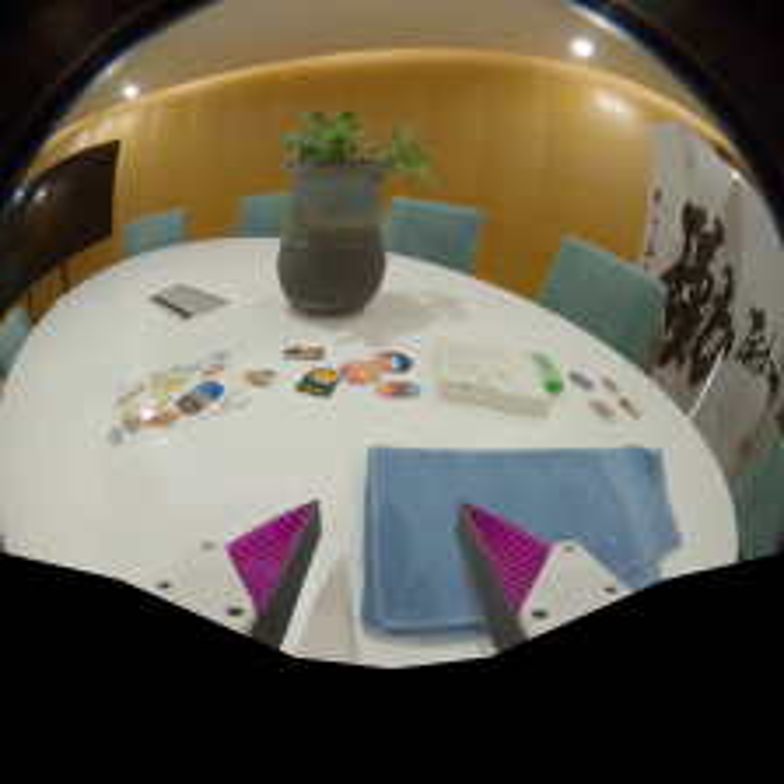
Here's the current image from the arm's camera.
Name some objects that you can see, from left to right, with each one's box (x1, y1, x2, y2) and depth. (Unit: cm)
- sticker sheet: [108, 350, 252, 448]; 32.5 cm
- gray notebook: [150, 284, 228, 318]; 56.4 cm
- teal chair: [234, 192, 290, 238]; 142.6 cm
- dark ceramic vase: [276, 158, 388, 318]; 45.4 cm
- green plant: [287, 112, 438, 186]; 32.6 cm
- round sticker: [340, 360, 382, 385]; 41.2 cm
- blue towel: [360, 448, 682, 640]; 24.7 cm
- round sticker: [371, 354, 413, 374]; 44.0 cm
- round sticker: [374, 382, 420, 399]; 39.0 cm
- teal chair: [385, 196, 483, 273]; 128.7 cm
- white box: [438, 340, 497, 406]; 38.5 cm
- teal chair: [536, 234, 668, 364]; 92.7 cm
- round sticker: [588, 399, 616, 420]; 40.2 cm

